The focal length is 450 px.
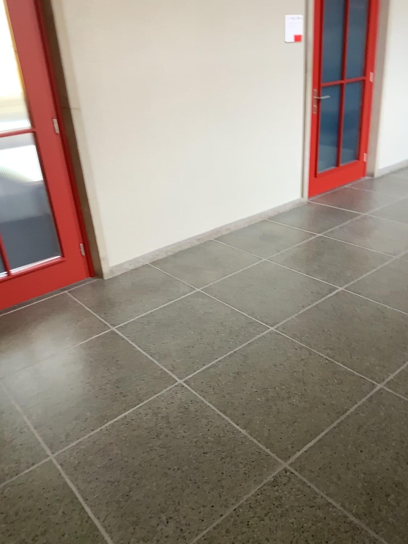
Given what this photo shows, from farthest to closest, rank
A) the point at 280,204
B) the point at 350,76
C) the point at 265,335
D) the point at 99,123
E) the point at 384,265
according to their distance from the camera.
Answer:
the point at 350,76 → the point at 280,204 → the point at 384,265 → the point at 99,123 → the point at 265,335

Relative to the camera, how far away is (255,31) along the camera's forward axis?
3662 millimetres

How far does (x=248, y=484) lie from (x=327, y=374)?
2.52ft

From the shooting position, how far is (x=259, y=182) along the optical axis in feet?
13.8

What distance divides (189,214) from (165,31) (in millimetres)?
1368

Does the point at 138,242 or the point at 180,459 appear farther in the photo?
the point at 138,242

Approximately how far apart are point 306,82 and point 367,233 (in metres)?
1.57

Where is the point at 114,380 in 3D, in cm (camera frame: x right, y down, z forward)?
(-46, 56, 232)

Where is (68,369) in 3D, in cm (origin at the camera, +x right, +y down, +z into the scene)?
(-73, 53, 241)

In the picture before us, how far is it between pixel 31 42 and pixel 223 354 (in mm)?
2141

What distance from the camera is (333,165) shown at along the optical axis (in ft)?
16.0

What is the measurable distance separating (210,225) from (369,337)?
1.89m

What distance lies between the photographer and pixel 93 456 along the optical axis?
6.14 ft

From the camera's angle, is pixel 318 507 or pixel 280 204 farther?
pixel 280 204

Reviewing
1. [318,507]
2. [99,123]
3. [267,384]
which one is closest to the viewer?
[318,507]

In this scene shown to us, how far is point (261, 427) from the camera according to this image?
6.45 feet

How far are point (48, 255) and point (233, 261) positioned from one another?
1.36 metres

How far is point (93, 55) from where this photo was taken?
9.43 ft

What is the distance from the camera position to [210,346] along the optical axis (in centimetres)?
253

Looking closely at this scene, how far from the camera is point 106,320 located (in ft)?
9.32

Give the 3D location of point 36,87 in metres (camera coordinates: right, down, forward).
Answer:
(-1.03, -1.12, 2.76)

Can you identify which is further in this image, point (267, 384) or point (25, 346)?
point (25, 346)

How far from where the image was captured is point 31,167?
2.90 m
